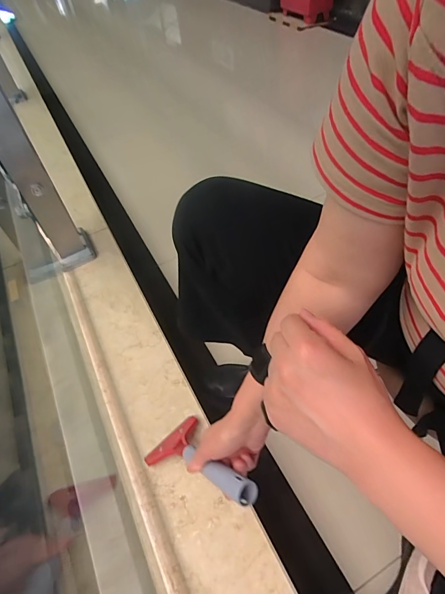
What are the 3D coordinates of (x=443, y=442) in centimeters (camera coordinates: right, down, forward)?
(23.7, 15.6, 38.1)

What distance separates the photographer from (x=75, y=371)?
660mm

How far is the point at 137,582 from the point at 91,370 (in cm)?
33.3

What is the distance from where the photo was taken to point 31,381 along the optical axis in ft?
2.19

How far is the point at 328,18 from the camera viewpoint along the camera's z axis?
2.04 m

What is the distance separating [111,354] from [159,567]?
0.35m

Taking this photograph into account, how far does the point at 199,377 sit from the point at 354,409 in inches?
20.83

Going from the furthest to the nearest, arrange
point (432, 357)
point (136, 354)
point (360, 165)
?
point (136, 354)
point (432, 357)
point (360, 165)

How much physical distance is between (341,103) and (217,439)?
14.62 inches

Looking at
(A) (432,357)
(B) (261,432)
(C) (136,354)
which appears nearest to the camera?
(A) (432,357)

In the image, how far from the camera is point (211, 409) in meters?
0.68

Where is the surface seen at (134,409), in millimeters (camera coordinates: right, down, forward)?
(-151, 191, 608)

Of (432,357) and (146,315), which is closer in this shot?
(432,357)

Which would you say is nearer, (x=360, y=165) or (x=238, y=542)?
(x=360, y=165)

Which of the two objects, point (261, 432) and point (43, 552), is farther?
point (43, 552)

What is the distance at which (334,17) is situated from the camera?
79.67 inches

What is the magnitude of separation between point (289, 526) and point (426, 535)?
0.48 m

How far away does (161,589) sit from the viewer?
46.5 centimetres

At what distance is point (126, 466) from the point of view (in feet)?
1.82

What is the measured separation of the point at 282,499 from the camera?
2.059 feet

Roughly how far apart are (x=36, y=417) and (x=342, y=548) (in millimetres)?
557

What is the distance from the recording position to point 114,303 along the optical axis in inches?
29.75

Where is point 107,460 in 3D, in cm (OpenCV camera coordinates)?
(-18.2, 25.8, 56.2)
